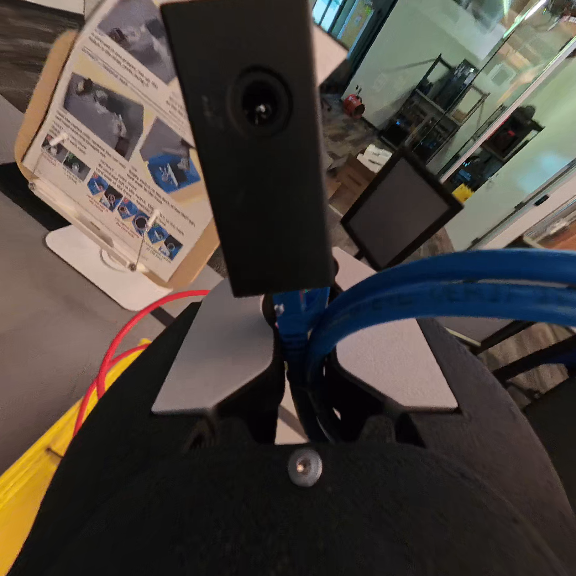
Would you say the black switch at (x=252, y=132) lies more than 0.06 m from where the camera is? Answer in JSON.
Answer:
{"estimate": false}
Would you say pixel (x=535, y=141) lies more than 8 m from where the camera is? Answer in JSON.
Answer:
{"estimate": false}
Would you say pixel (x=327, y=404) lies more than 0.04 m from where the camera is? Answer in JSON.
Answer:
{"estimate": true}
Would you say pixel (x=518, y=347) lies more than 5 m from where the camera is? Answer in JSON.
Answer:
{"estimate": false}
